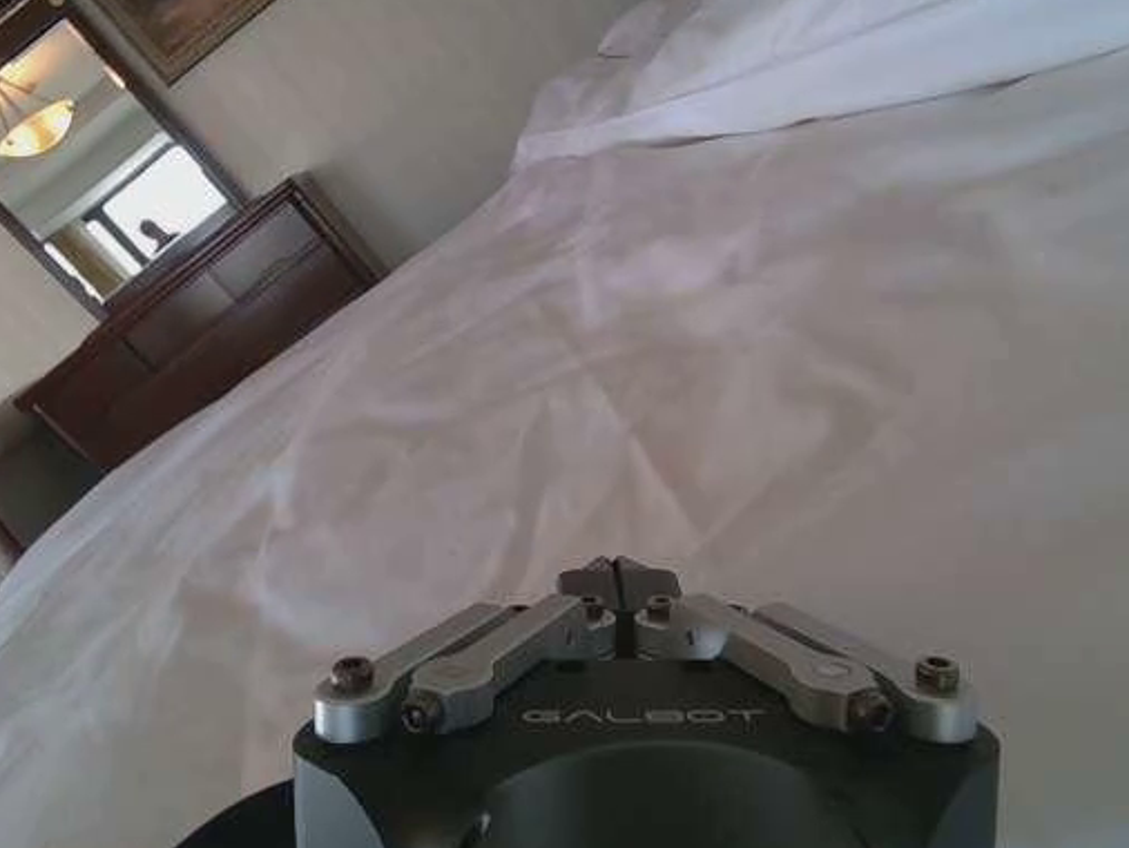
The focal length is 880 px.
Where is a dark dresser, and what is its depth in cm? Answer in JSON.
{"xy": [251, 282], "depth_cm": 286.3}
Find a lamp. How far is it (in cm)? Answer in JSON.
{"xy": [36, 132], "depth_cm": 301.1}
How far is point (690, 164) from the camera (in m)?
0.697
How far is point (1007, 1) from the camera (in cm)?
41.3
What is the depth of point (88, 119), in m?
3.034
